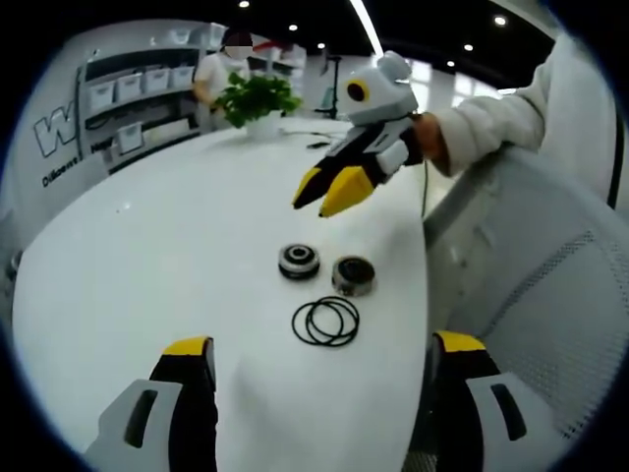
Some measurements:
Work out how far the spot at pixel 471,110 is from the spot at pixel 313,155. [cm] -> 46.1 centimeters
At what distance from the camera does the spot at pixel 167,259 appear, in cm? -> 21.4 centimeters
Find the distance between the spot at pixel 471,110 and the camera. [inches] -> 7.6 inches
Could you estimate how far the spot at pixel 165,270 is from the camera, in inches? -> 7.8 inches
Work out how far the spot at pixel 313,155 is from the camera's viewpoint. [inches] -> 22.9 inches
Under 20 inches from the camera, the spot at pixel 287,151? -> nope
